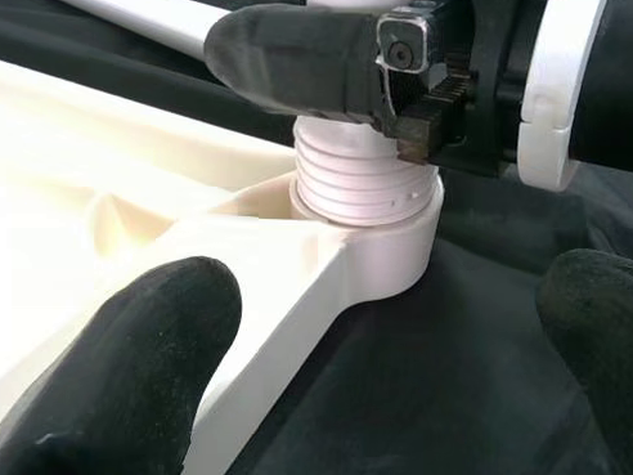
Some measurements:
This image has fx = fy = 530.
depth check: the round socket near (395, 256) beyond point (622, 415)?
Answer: Yep.
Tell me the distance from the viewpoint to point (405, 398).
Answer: 15.9 cm.
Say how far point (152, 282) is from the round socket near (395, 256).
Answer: 11.0 cm.
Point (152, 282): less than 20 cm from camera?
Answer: Yep.
